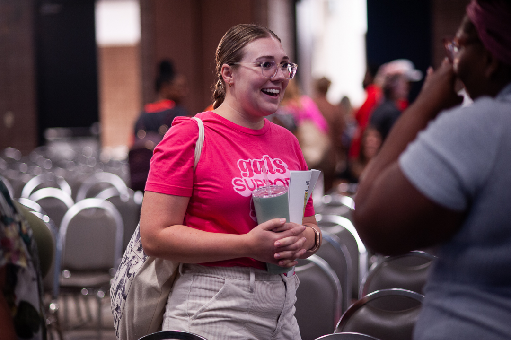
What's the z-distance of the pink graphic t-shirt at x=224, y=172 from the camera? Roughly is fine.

Approximately 192 cm.

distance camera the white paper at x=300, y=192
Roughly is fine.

Approximately 192 cm.

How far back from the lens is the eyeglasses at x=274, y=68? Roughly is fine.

Approximately 199 cm.

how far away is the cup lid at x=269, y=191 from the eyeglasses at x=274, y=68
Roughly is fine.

Approximately 33 cm.

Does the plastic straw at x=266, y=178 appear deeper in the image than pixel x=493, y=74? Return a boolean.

True

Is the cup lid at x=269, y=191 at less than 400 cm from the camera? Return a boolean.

True

